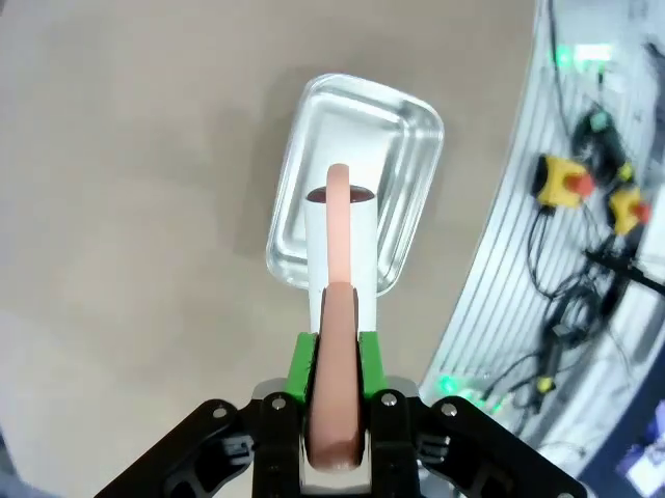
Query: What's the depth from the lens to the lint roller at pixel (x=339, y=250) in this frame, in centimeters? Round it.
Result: 17 cm from the camera.
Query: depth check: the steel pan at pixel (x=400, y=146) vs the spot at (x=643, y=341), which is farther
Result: The spot at (x=643, y=341) is more distant.
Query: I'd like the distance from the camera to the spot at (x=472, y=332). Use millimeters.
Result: The spot at (x=472, y=332) sits about 656 mm away.
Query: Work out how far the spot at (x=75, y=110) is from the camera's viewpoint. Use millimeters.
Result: About 284 mm from the camera.
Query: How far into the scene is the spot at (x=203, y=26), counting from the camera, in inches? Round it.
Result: I'd estimate 11 in.
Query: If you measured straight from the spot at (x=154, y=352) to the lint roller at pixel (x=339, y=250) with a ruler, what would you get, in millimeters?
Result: Straight line: 311 mm.
